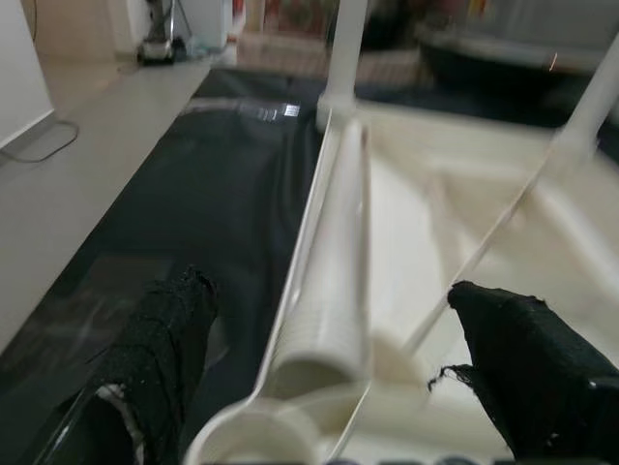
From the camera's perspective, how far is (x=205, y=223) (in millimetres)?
346

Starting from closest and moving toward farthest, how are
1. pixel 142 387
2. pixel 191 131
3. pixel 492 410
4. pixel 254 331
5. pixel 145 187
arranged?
1. pixel 142 387
2. pixel 492 410
3. pixel 254 331
4. pixel 145 187
5. pixel 191 131

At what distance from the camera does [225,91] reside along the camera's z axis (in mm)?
645

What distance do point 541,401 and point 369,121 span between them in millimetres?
500

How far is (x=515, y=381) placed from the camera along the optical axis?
78 mm

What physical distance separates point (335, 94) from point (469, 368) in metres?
0.493

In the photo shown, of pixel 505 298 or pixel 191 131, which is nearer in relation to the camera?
pixel 505 298

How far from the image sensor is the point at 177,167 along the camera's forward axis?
0.419 metres

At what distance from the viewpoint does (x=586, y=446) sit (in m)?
0.062

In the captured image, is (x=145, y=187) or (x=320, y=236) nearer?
(x=320, y=236)

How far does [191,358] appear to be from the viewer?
0.084 m

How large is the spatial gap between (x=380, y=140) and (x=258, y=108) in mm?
203

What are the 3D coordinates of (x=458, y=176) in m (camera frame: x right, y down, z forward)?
(0.153, -0.059, 0.414)

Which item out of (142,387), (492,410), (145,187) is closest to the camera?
(142,387)

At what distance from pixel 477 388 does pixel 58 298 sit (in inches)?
10.46

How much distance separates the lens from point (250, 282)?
29.5 centimetres

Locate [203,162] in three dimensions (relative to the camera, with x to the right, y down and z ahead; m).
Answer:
(-0.121, -0.078, 0.437)

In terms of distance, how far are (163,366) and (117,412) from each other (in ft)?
0.037

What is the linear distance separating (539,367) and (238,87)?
2.220ft

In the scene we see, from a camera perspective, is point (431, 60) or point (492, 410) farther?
point (431, 60)

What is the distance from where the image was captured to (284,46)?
1.047 m

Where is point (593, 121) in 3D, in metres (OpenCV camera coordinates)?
(0.364, -0.145, 0.510)

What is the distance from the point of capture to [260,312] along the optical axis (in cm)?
27.3
